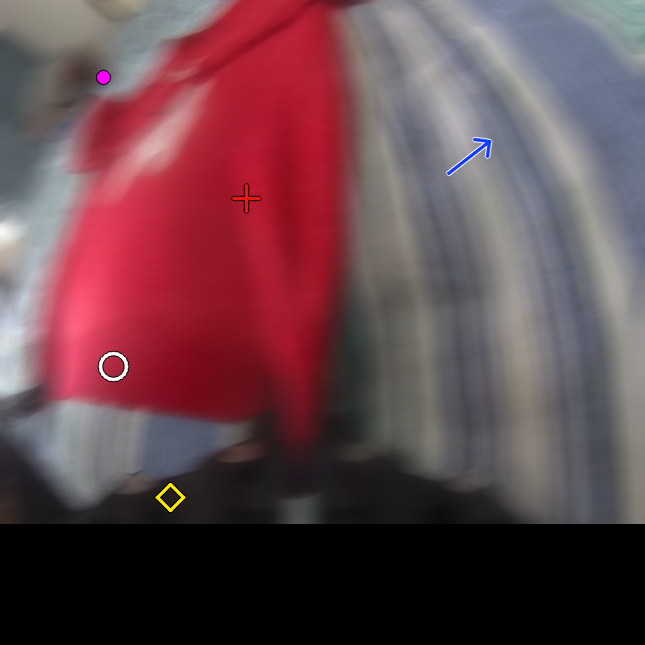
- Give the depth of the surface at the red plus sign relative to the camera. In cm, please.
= 14.9
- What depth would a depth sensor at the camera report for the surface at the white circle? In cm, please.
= 14.7
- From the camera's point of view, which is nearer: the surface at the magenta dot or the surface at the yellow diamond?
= surface at the yellow diamond
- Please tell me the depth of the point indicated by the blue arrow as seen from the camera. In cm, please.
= 9.4
